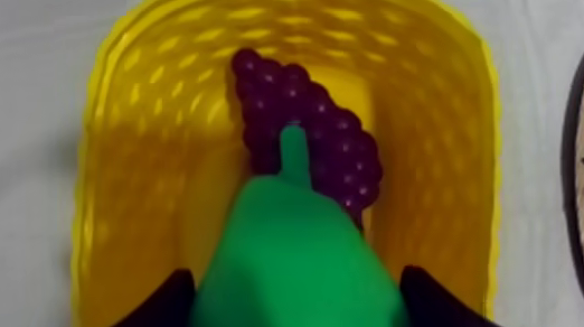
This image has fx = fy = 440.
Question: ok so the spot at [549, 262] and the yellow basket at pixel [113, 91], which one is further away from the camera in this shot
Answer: The spot at [549, 262], I'd say.

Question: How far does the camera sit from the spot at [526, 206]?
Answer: 27.1 cm from the camera.

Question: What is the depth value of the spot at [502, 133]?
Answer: It's about 27.7 cm away.

